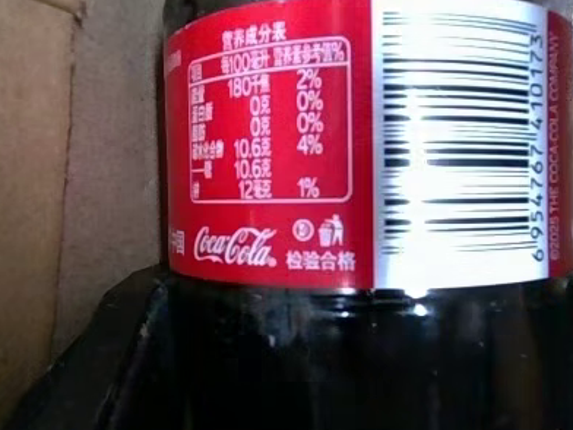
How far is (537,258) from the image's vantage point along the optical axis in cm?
6.9

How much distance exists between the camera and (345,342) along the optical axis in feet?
0.209

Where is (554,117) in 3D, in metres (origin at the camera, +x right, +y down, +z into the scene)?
(0.033, -0.012, 0.069)

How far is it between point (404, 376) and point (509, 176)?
0.085ft

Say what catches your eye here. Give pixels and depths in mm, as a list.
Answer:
- cola bottle [367, 138]: 63 mm

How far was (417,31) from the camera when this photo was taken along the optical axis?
0.205 ft

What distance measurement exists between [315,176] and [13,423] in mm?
41

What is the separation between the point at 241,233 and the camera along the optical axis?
0.067 meters

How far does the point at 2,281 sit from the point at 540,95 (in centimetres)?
6.9

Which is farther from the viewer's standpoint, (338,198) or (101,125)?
(101,125)

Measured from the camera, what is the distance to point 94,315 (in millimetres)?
77

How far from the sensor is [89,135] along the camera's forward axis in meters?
0.084

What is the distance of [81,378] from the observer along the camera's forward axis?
0.065 meters

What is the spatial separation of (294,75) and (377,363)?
0.109 feet

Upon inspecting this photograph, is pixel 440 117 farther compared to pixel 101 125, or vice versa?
pixel 101 125

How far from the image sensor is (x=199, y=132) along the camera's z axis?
2.80 inches

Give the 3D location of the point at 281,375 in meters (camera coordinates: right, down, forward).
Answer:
(-0.001, 0.018, 0.066)

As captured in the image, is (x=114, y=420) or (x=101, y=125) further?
(x=101, y=125)
